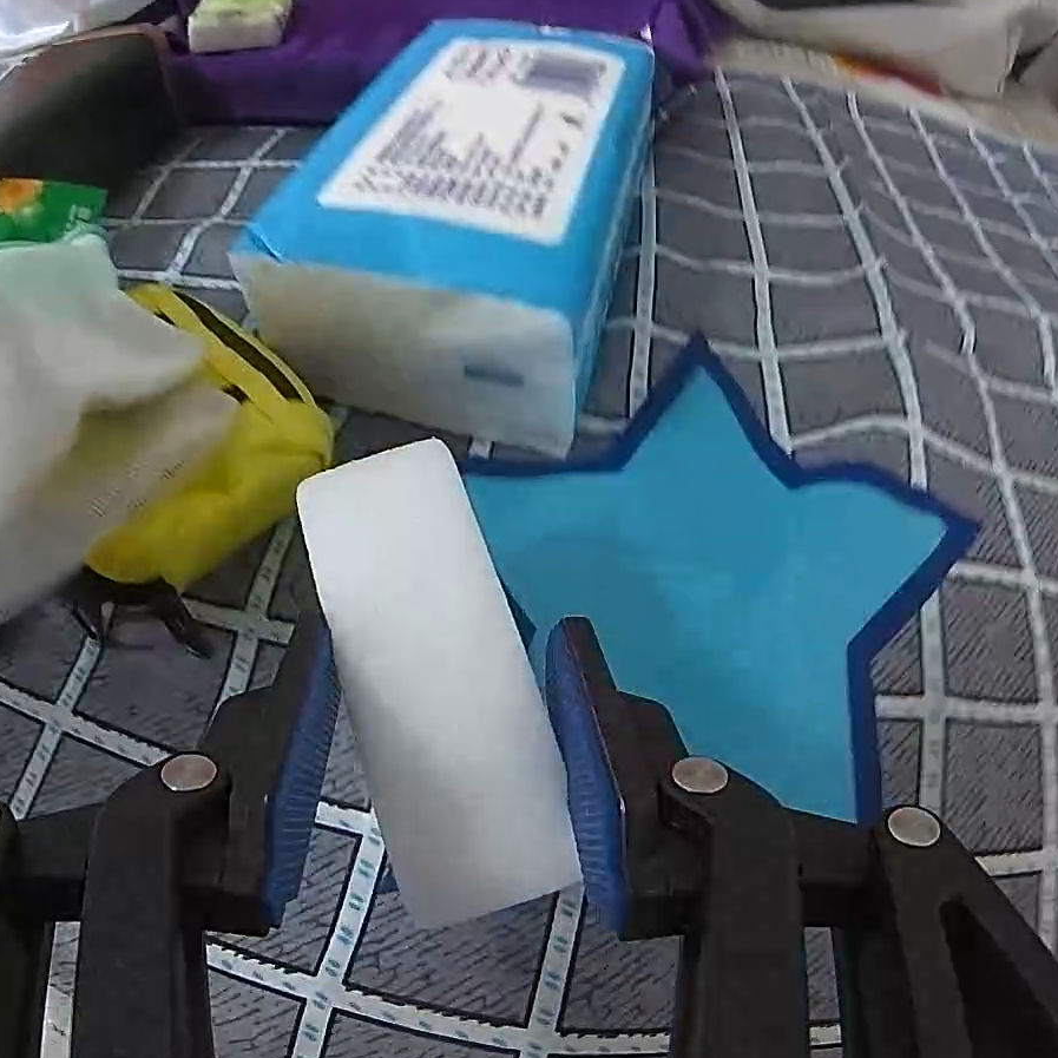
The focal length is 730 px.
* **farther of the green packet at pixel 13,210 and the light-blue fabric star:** The green packet
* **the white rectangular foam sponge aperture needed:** 28mm
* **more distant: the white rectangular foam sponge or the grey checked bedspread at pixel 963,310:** The grey checked bedspread
